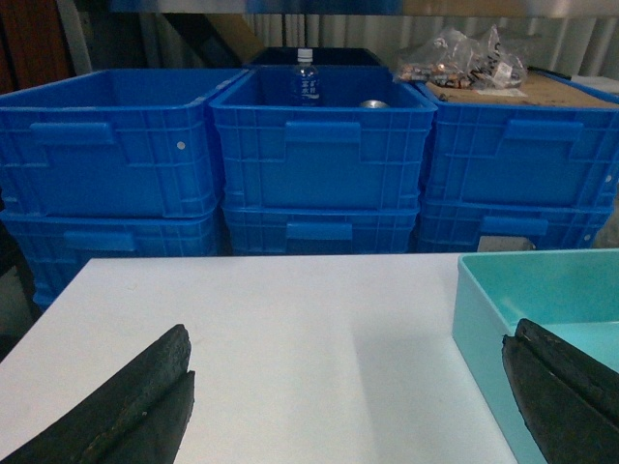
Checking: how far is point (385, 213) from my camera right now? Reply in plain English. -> Approximately 24.0 in.
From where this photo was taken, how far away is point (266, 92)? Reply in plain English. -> That's 35.3 in.
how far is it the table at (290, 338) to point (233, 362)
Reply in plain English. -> The distance is about 2.7 in.
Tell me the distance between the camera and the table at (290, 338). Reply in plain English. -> I'd estimate 17.6 in.
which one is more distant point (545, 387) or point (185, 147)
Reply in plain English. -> The farther one is point (185, 147).
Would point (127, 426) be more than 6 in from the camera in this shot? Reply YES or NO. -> NO
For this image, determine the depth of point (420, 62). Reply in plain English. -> About 29.7 in from the camera.
